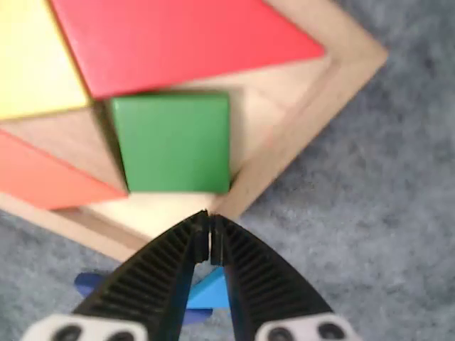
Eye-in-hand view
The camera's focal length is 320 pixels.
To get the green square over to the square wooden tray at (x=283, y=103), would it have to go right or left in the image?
right
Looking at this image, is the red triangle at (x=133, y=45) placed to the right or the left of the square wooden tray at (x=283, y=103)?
left
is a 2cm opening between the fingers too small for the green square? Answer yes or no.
yes
